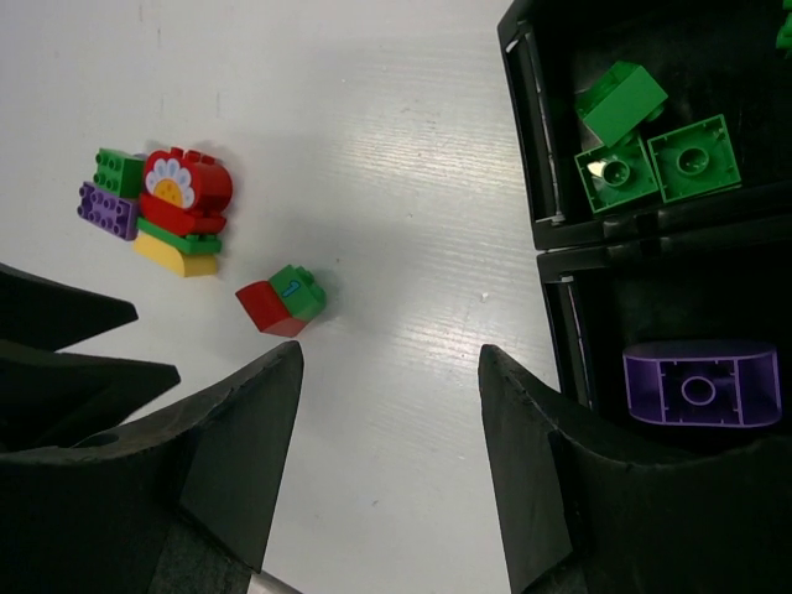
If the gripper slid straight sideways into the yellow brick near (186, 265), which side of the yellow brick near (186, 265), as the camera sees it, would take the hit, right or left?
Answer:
right
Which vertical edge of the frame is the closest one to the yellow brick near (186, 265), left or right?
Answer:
left
